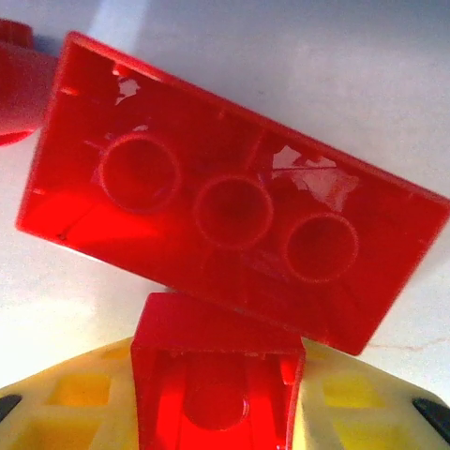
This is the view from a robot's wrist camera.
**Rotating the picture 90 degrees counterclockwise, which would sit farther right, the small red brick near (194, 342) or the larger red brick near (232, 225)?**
the small red brick

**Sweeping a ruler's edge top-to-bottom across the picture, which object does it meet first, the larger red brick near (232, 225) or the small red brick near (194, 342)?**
the larger red brick

